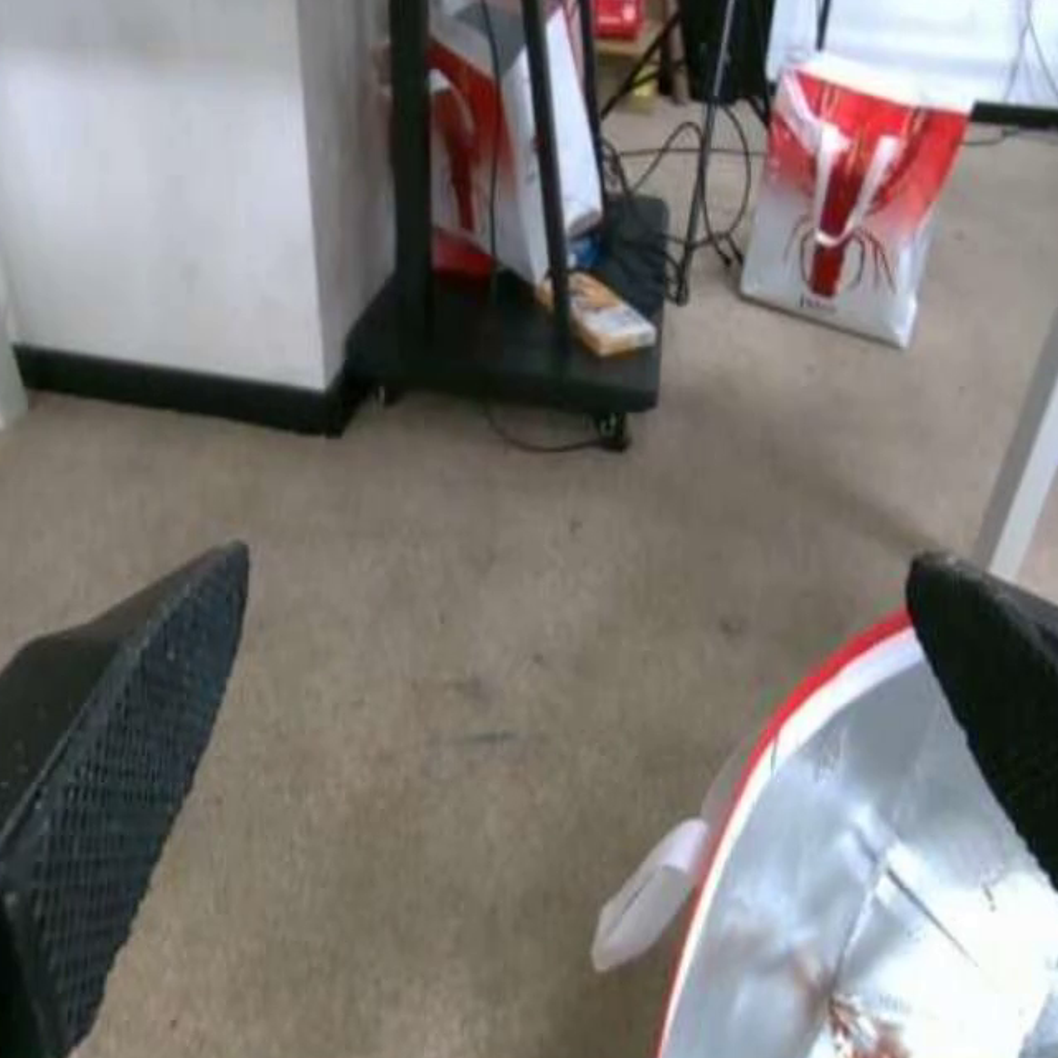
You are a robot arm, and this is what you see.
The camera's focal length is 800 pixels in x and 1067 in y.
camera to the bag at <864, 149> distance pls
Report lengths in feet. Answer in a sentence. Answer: I'd estimate 4.0 feet.
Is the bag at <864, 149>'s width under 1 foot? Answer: Yes.
